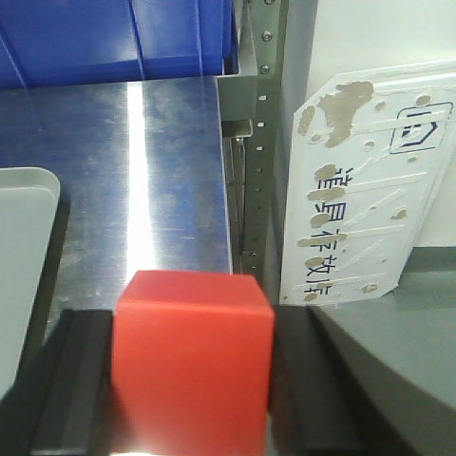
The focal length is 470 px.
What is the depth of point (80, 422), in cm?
7.7
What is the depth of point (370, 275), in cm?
112.4
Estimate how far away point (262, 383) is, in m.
0.10
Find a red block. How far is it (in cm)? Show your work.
Position in the image: (194, 332)
Opposite edges: (112, 361), (268, 367)
Size in pixels = sqrt((268 - 112)^2 + (367 - 361)^2) = 156 px
Actual size: about 3.1 cm
Depth = focal length * actual size / size in pixels = 470 * 3.1 / 156 = 9.3 cm
